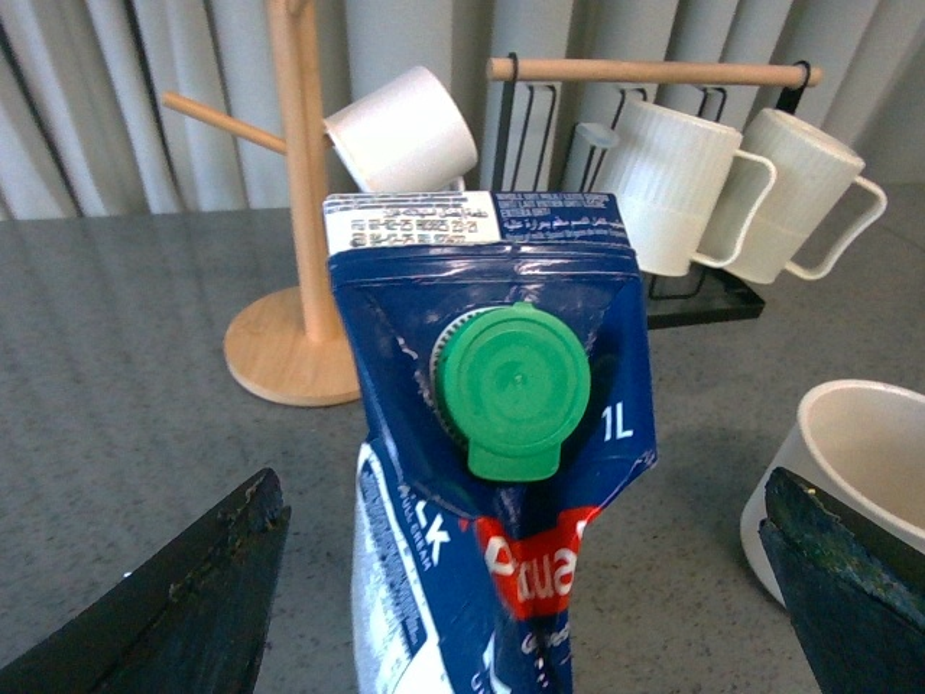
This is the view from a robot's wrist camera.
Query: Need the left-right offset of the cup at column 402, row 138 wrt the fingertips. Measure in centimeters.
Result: left: 4.1
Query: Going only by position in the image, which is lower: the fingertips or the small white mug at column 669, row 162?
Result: the fingertips
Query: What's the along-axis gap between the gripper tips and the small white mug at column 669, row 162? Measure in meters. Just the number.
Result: 0.285
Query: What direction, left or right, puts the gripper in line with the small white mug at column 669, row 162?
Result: right
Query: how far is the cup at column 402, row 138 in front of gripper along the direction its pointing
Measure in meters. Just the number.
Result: 0.248
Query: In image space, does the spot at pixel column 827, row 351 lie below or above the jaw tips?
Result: above
